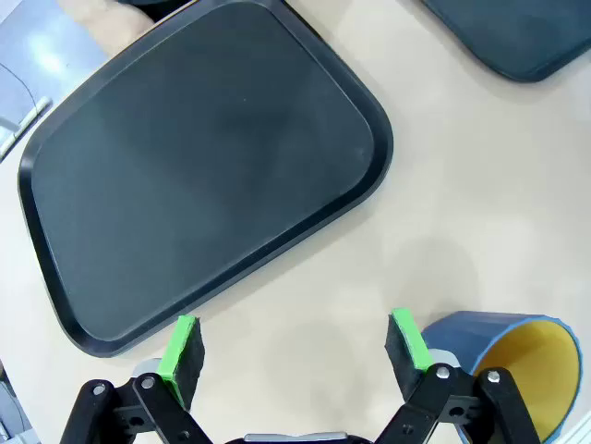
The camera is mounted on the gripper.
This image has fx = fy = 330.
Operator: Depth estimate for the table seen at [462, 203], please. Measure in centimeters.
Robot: About 24.5cm
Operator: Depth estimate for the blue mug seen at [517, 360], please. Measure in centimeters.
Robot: About 16.5cm
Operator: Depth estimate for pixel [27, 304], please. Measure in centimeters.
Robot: About 27.7cm
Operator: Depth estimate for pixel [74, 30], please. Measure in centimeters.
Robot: About 139.4cm
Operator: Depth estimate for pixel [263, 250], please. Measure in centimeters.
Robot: About 25.1cm
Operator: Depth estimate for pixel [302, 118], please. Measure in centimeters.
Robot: About 26.3cm
